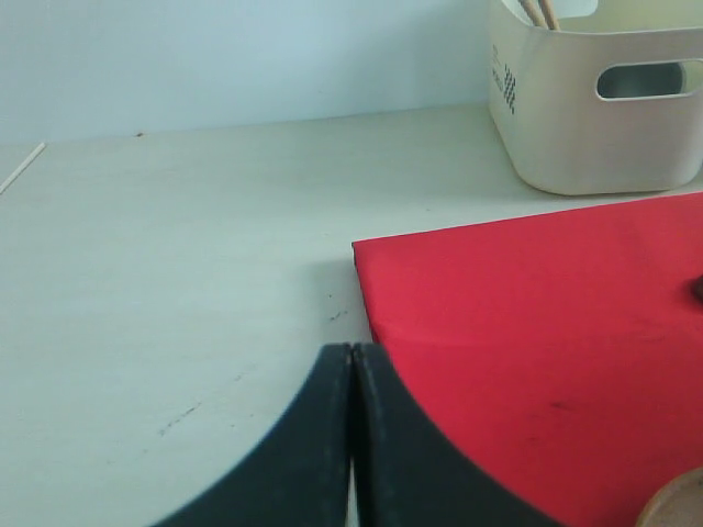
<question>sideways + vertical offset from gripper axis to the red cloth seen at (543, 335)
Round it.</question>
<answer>12 cm to the right; 10 cm down.</answer>
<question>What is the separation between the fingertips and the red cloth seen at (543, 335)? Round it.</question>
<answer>24 cm.</answer>
